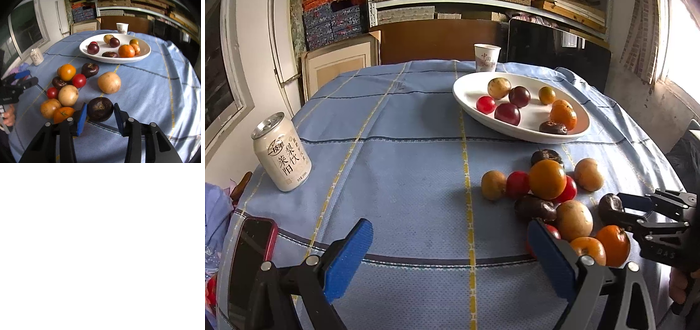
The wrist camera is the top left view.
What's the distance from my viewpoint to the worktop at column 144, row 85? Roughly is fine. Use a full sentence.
From the viewpoint of this photo, the worktop at column 144, row 85 is 16 cm away.
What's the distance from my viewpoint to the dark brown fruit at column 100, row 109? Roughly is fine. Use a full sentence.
From the viewpoint of this photo, the dark brown fruit at column 100, row 109 is 11 cm away.
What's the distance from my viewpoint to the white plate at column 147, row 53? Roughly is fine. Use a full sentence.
From the viewpoint of this photo, the white plate at column 147, row 53 is 18 cm away.
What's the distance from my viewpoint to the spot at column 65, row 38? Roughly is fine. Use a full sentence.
From the viewpoint of this photo, the spot at column 65, row 38 is 50 cm away.
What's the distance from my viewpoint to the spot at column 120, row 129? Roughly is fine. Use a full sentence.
From the viewpoint of this photo, the spot at column 120, row 129 is 8 cm away.
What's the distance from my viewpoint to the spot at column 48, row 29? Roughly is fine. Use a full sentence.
From the viewpoint of this photo, the spot at column 48, row 29 is 85 cm away.
